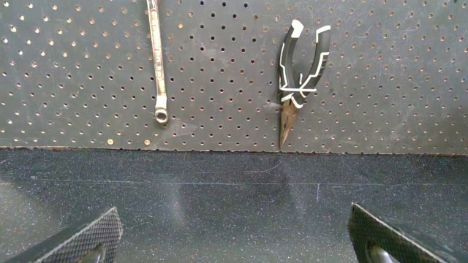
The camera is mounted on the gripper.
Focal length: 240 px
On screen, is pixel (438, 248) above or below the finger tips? Below.
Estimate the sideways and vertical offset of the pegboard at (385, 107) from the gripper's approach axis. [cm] 20.8 cm to the right and 4.5 cm down.
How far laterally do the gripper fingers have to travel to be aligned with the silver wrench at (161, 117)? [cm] 10.7 cm to the left.
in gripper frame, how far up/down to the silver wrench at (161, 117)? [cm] 5.2 cm down.
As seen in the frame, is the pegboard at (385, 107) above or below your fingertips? Above.
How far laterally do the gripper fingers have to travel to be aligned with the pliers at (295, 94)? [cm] 6.6 cm to the right.
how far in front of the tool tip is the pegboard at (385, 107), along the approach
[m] About 0.262 m.
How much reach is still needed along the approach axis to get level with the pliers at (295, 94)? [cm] About 21.3 cm.
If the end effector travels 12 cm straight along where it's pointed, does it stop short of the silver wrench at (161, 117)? Yes.
